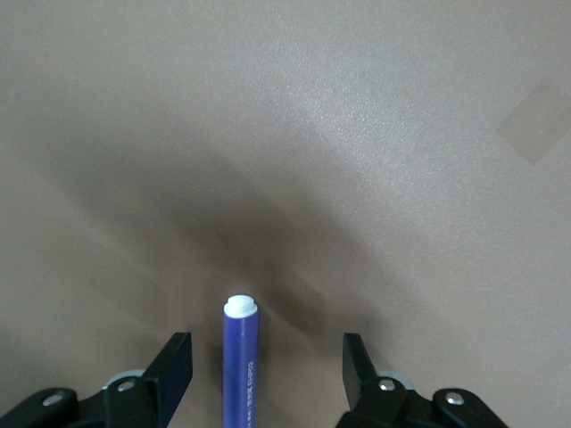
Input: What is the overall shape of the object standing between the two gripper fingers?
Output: A long, thin cylinder
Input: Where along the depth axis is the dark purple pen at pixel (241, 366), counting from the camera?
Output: 15.0 cm
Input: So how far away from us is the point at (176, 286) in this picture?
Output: 15.9 cm
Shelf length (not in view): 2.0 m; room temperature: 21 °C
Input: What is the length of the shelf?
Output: The shelf is 2.0 m long.
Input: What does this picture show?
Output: A purple-blue, pen-like stick with a white tip is between two black gripper fingers, in front of a plain greyish surface with soft shadows.
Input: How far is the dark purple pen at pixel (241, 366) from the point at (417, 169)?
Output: 11.3 cm
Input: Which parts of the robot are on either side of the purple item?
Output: The black gripper fingers
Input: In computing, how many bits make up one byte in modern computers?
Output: Eight bits
